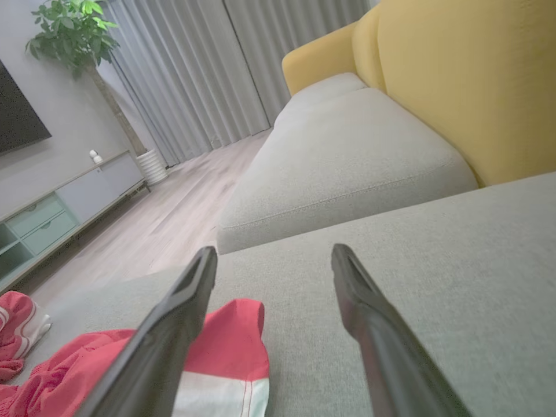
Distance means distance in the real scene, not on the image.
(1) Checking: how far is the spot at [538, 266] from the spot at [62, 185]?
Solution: That's roughly 277.7cm.
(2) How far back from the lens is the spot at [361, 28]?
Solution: Looks like 172.4cm.
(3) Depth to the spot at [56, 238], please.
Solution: Maybe 205.5cm.
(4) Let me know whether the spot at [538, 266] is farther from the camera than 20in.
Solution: nope
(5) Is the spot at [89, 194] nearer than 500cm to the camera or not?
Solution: yep
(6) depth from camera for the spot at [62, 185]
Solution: 221.7cm from the camera.
